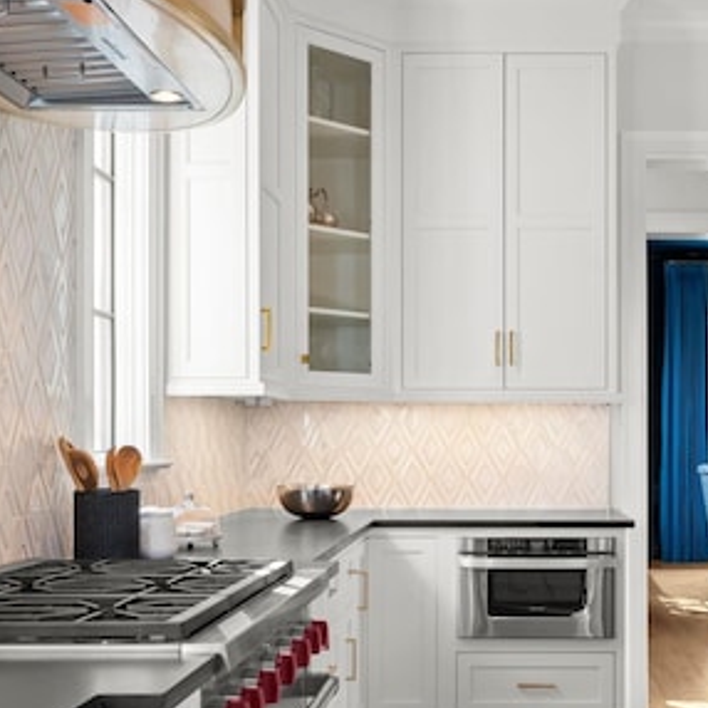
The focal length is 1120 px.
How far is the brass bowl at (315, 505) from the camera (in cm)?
398.2
